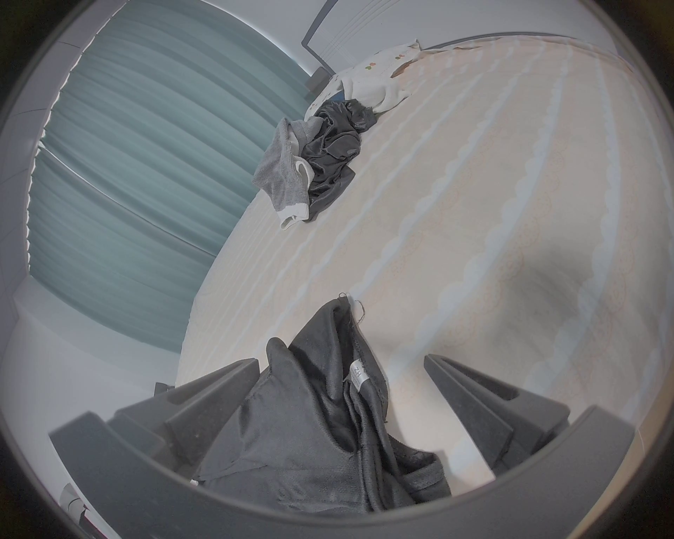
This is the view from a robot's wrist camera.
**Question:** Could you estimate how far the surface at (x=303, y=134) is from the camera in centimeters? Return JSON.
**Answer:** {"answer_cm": 31.1}

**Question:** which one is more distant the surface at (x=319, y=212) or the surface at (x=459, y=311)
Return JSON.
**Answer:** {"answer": "surface at (x=319, y=212)"}

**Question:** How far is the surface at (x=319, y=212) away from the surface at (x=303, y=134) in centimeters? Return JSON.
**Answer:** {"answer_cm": 17.5}

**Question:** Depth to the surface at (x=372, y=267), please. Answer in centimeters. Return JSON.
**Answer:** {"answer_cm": 17.8}

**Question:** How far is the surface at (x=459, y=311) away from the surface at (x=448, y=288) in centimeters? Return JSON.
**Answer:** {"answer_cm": 1.9}

